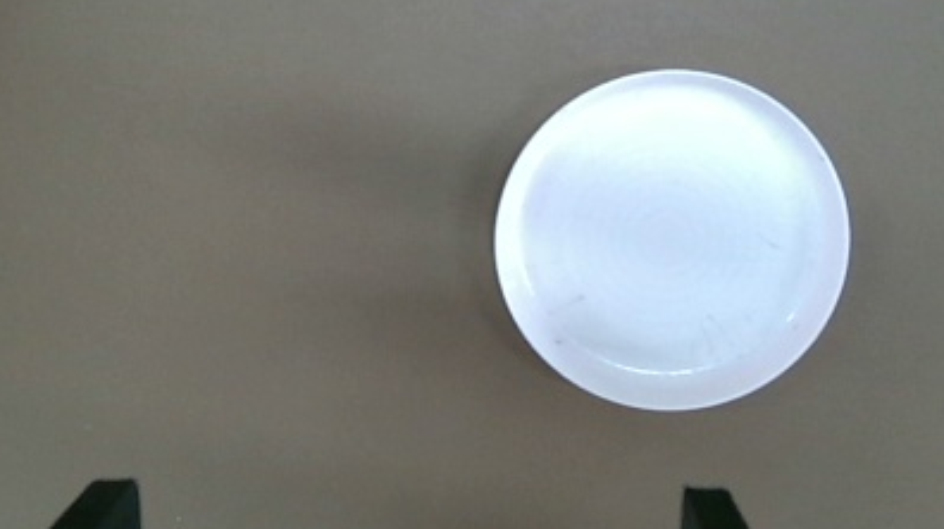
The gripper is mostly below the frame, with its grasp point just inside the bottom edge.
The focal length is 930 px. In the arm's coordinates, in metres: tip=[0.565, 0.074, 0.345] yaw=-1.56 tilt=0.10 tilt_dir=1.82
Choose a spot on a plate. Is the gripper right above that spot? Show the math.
Plate: at (673, 222)
Going straight down, the gripper lands at: (517, 195)
Gap right in the picture ≈ 0.084 m
Gap up in the picture ≈ -0.015 m
Picture right, in the arm's axes = (cos(yaw), sin(yaw)) = (cos(-1.56), sin(-1.56)) = (0.011, -1.000)
Picture up, in the arm's axes = (-sin(yaw), cos(yaw)) = (1.000, 0.011)
Move = gap right × picture right + gap up × picture up = 0.084 × (0.011, -1.000) + (-0.015) × (1.000, 0.011) = (-0.014, -0.084) m
Target = tip + move = (0.565, 0.074) + (-0.014, -0.084) = (0.551, -0.010) m
Distance to move = √((-0.014)² + (-0.084)²) = 0.085 m
Lined up (within 0.02 m)? 0.085 ≥ 0.02, so no
